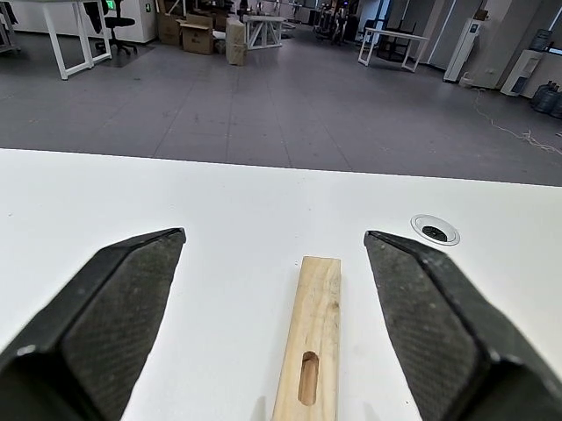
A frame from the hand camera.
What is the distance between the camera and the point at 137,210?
approx. 29.6 cm
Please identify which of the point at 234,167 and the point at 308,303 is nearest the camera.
the point at 308,303
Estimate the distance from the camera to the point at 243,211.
approx. 32.0 cm
